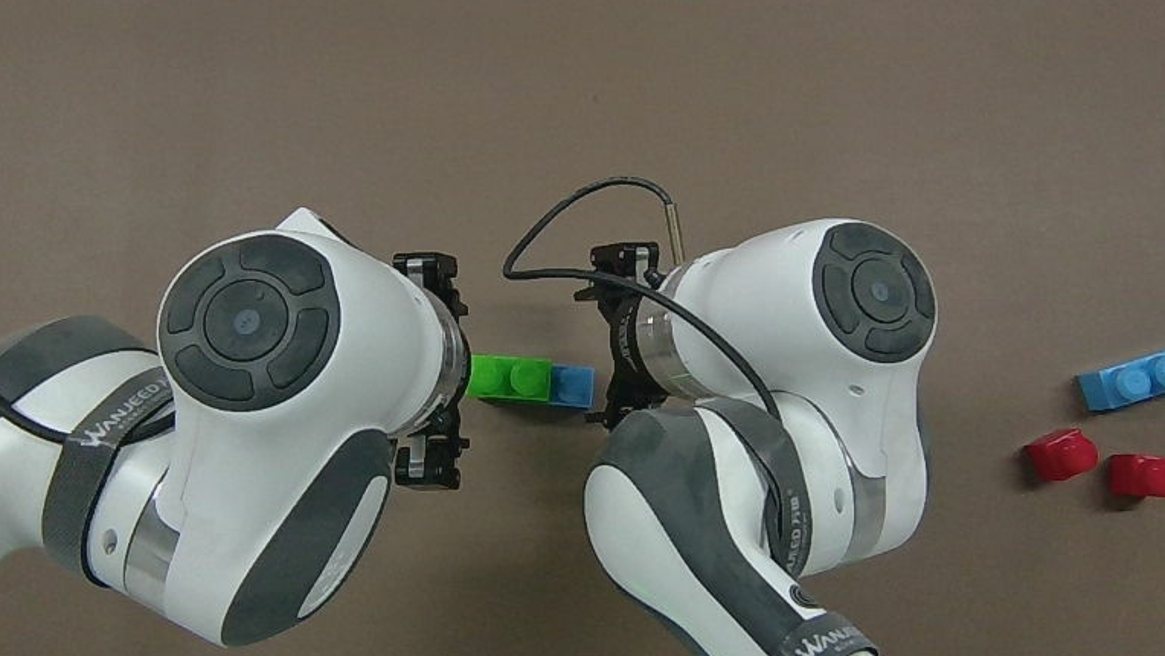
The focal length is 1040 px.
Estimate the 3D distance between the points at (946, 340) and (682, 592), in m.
0.472
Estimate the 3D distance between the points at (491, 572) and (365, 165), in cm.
35.2
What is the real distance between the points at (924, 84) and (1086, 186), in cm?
15.9
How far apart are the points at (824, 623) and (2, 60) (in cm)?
82.1
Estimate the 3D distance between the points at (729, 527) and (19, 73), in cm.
74.5
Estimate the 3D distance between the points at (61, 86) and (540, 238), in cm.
42.4
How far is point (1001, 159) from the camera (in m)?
0.875
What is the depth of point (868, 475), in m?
0.507
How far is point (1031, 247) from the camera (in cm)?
86.6
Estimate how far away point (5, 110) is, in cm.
87.8
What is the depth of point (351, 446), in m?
0.433
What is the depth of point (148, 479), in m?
0.419
